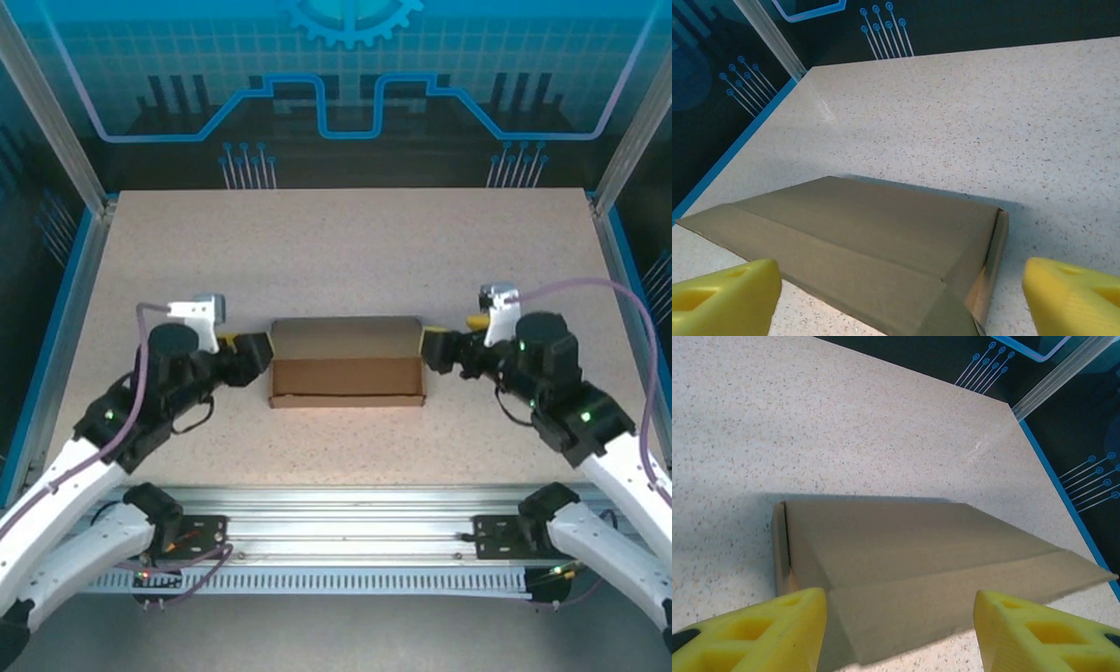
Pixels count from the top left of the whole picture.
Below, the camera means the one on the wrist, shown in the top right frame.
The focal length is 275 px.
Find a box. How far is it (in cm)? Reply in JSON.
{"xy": [861, 245], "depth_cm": 22.1}
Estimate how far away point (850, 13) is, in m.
0.647
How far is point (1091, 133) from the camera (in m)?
0.373
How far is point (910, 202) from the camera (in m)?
0.321
